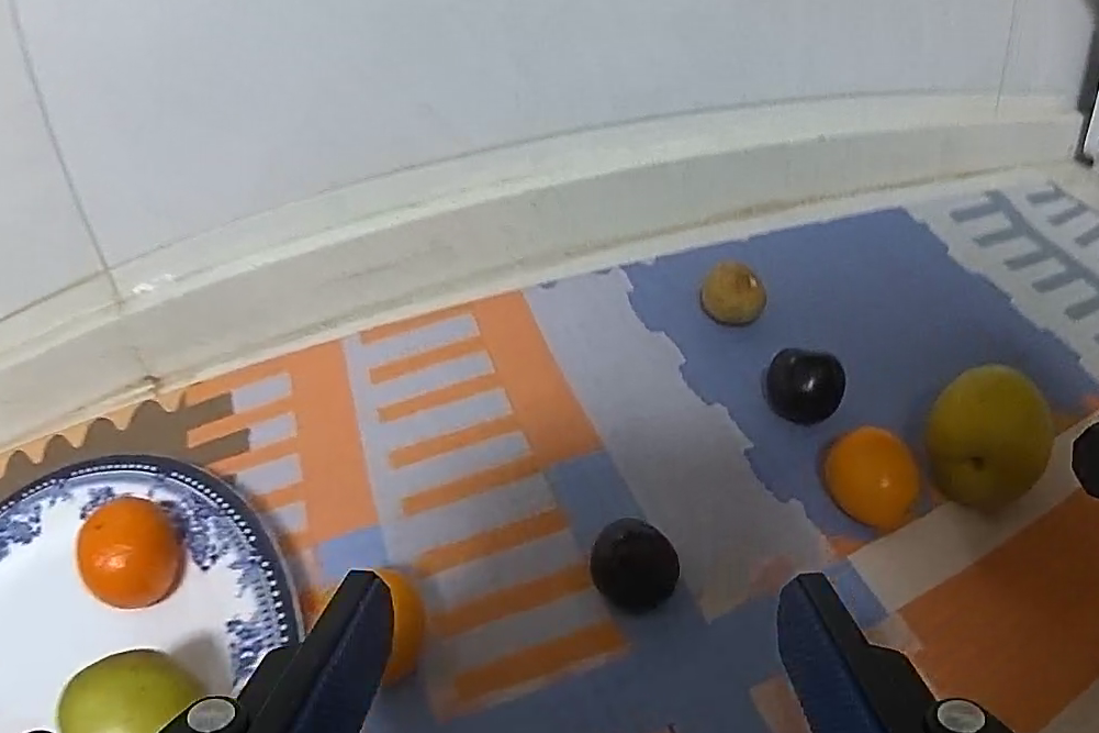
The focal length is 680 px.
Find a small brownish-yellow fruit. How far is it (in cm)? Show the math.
Position in the image: (736, 299)
Endpoints: (706, 276), (761, 313)
Size in pixels = √((761 - 706)² + (313 - 276)²) = 66 px
True size ≈ 2.9 cm
Depth = focal length × true size / size in pixels = 680 × 2.9 / 66 = 29.9 cm
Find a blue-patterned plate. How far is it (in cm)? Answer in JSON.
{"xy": [41, 641], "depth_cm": 18.2}
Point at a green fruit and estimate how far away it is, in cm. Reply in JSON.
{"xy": [126, 696], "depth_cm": 13.1}
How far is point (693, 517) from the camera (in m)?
0.223
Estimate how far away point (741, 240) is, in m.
0.341
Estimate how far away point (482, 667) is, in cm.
18.7
